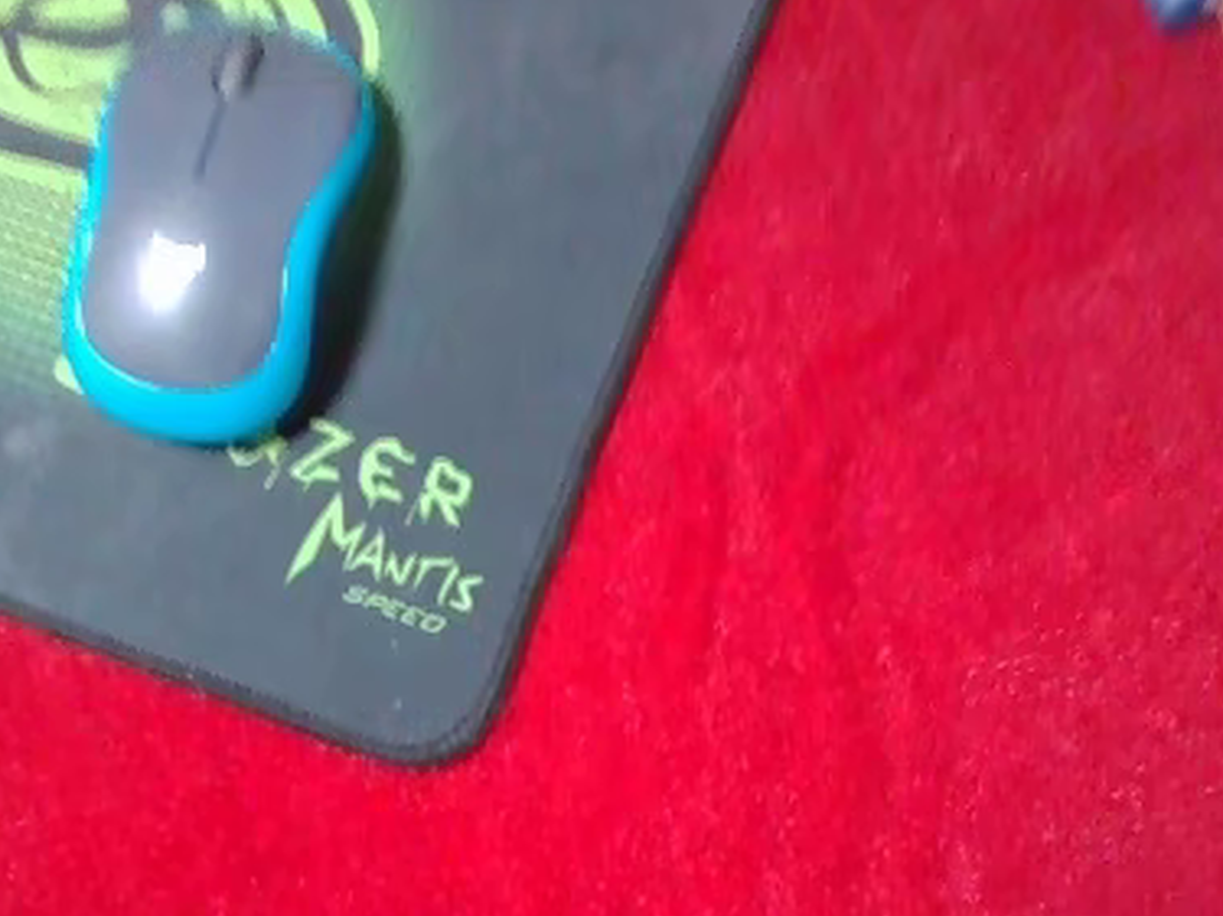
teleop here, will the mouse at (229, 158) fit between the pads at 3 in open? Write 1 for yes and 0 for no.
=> 1
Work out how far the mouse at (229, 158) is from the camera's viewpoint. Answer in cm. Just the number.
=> 42.5
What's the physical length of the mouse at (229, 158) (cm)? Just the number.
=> 9.4
